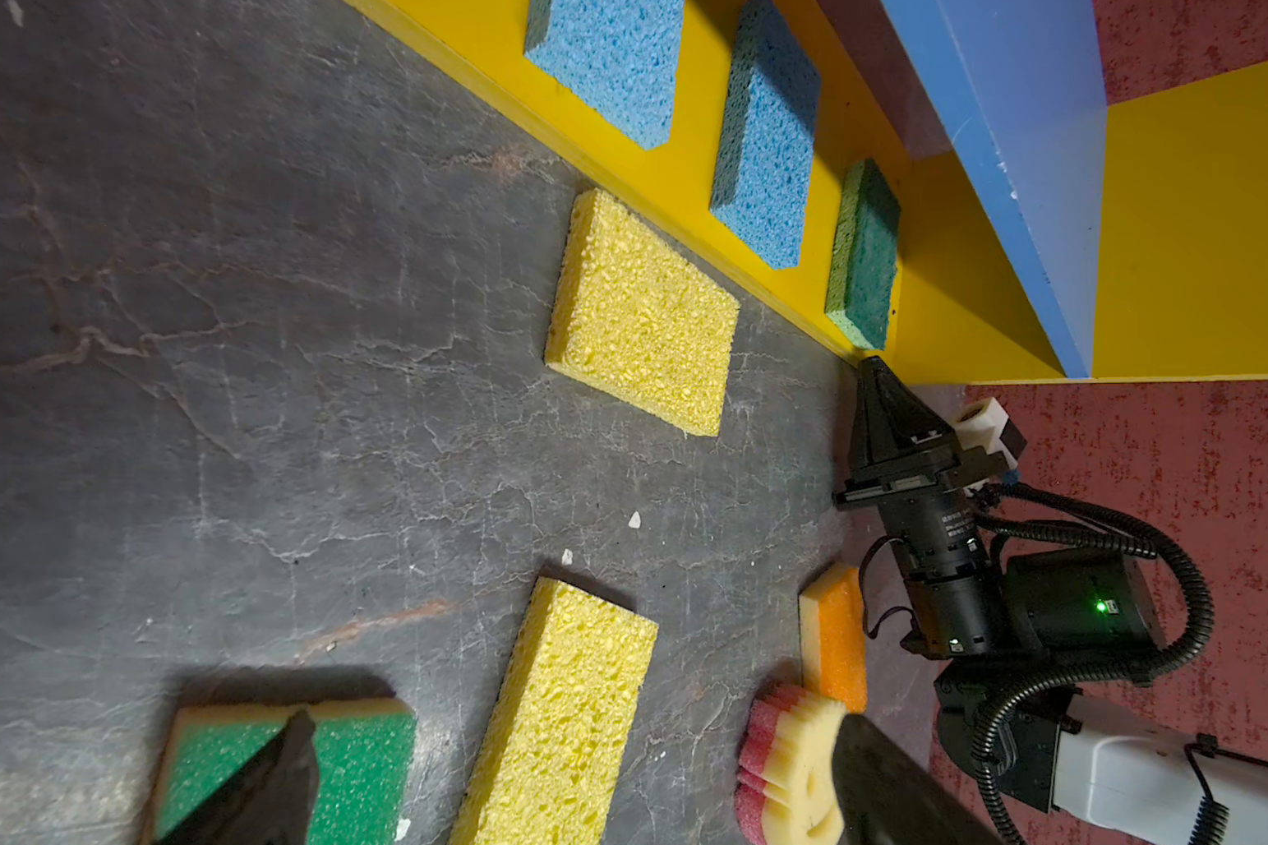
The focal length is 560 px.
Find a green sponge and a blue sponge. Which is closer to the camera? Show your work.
Green sponge: pixel (857, 304), depth ≈ 39.5 cm
Blue sponge: pixel (775, 81), depth ≈ 31.5 cm
Depths: 31.5 < 39.5
Closer to the camera: blue sponge
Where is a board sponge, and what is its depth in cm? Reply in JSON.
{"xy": [540, 791], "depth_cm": 23.0}
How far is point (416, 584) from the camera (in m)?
0.206
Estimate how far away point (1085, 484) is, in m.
0.659
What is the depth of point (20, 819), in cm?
13.7
